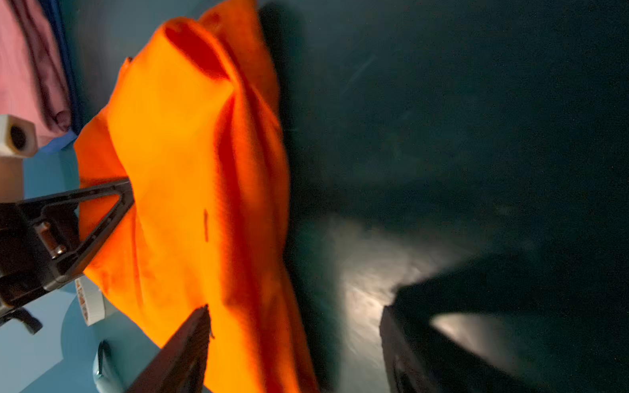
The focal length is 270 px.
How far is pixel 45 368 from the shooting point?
0.571m

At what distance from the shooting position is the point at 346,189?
103 millimetres

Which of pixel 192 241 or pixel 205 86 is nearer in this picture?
pixel 205 86

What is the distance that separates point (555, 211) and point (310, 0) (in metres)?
0.095

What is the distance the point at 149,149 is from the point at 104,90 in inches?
7.68

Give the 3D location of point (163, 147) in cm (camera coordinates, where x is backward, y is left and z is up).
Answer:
(-12.7, 7.7, 2.4)

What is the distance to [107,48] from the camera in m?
0.231

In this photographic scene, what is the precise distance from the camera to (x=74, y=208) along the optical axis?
0.198 m

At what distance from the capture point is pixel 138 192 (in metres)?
0.158

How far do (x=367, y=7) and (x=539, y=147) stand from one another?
2.37 inches

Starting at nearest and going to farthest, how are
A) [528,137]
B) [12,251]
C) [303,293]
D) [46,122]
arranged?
1. [528,137]
2. [303,293]
3. [12,251]
4. [46,122]

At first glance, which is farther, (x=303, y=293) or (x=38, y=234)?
(x=38, y=234)

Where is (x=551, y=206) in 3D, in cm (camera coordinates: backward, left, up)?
(-6.9, -5.6, -0.2)

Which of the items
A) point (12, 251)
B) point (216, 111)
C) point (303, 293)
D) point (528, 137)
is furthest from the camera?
point (12, 251)

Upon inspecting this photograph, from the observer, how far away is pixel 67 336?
59.3cm

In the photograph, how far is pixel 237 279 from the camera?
10.0 centimetres

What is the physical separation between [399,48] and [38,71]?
453mm

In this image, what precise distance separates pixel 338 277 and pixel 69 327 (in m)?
0.787

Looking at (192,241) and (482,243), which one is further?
(192,241)

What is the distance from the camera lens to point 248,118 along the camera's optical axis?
0.305 feet

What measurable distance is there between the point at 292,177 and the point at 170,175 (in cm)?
6.6

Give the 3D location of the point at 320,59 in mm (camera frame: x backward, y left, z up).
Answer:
(-97, -2, 48)

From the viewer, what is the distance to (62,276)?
0.180 meters
